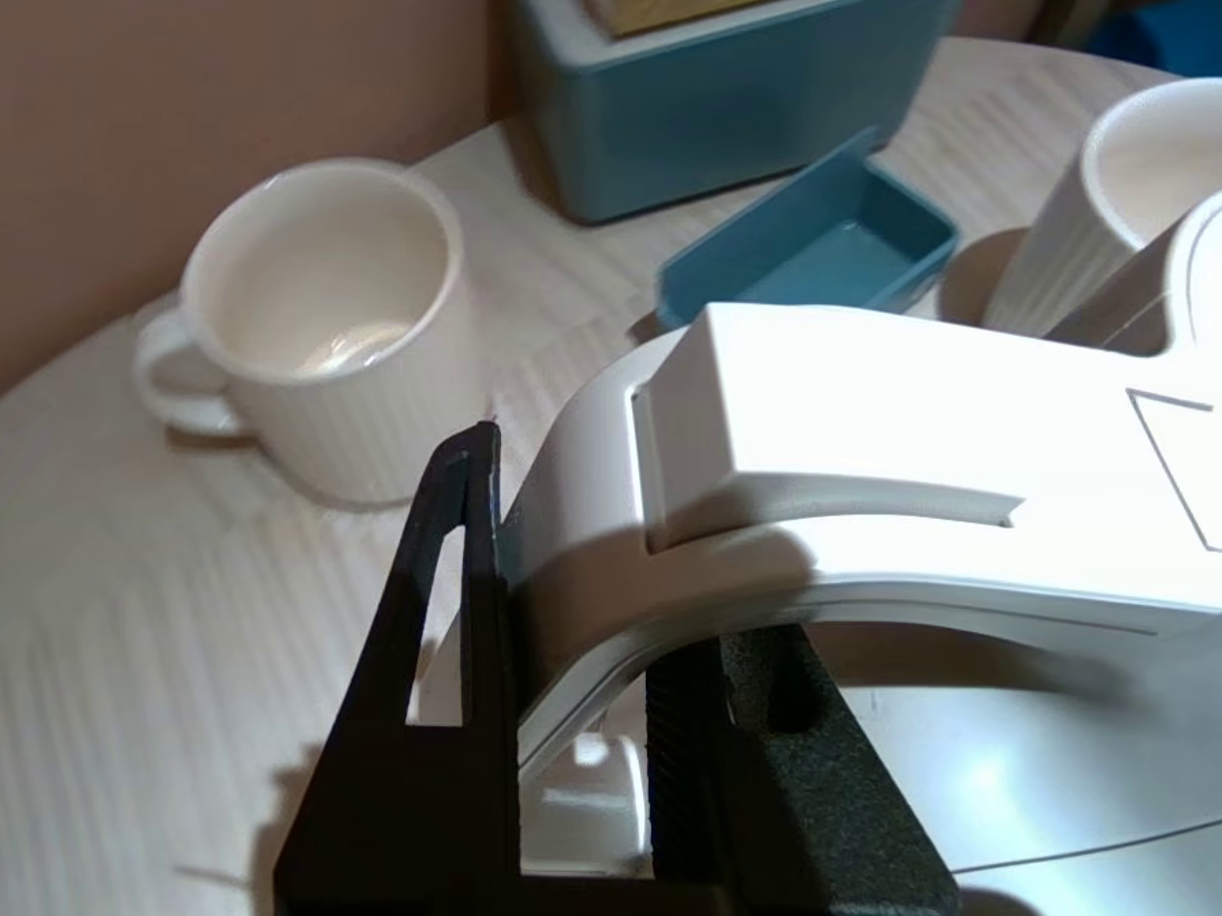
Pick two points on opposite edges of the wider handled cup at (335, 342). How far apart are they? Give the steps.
Physical size ≈ 11.4 cm
Opposite edges: (266, 452), (435, 186)
Size in pixels = √((435 − 266)² + (452 − 186)²) = 315 px
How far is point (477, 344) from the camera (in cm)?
33.1
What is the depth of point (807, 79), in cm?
36.3
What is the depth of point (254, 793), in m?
0.308
